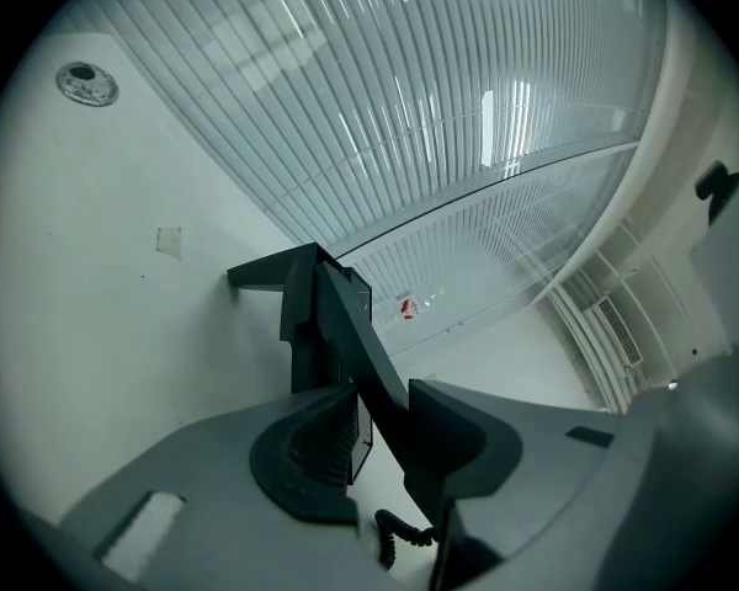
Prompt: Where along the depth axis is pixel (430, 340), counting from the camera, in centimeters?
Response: 132.6

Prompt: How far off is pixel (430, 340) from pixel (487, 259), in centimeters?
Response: 83.1

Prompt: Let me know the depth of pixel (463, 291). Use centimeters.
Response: 80.8

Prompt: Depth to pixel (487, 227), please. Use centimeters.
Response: 49.2

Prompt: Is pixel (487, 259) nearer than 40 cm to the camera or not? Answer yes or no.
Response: No.

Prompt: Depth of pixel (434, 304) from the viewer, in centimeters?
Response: 82.6

